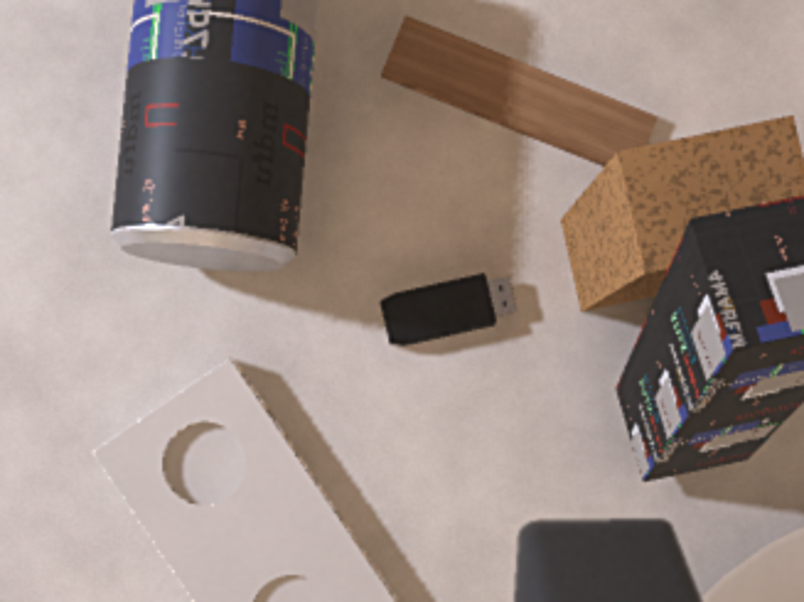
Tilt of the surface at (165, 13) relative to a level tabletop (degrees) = 28
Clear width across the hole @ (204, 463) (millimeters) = 31
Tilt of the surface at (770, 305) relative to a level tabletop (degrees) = 17
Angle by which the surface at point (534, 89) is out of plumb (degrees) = 90
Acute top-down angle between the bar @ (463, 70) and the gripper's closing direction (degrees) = 23
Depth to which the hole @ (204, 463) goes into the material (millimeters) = 5
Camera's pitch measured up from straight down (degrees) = 7
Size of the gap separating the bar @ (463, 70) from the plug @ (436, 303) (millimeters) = 56
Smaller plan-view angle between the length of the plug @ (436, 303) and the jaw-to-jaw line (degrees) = 12
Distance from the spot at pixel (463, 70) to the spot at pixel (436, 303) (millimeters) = 93
